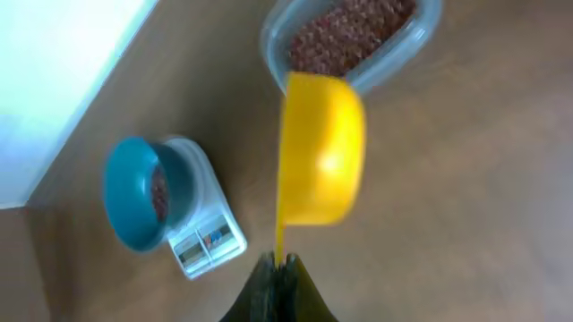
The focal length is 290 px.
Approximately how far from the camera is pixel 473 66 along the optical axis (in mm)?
276

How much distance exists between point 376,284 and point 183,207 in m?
0.266

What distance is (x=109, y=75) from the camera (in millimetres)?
650

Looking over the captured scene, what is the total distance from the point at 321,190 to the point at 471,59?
266mm

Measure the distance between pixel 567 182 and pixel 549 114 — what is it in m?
0.059

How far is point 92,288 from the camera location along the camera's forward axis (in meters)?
0.725

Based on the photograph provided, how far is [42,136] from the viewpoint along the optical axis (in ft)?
2.410

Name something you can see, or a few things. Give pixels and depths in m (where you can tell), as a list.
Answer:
- clear tub [353, 36]
- scale [205, 234]: 0.458 m
- yellow scoop [320, 160]: 0.098 m

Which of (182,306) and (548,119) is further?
(182,306)

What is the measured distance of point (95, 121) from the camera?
0.691 meters

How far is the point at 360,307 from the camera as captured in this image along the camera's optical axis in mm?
345

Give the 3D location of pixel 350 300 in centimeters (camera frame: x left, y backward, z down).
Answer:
(-8.1, -35.1, 17.0)

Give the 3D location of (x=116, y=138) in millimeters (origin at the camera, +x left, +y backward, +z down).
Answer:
(370, -639, -49)

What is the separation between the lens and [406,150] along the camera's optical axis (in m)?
0.312

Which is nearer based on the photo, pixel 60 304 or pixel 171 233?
pixel 171 233

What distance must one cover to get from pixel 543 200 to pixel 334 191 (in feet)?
0.847

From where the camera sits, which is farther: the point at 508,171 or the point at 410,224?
the point at 410,224

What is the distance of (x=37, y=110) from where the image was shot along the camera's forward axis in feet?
2.147
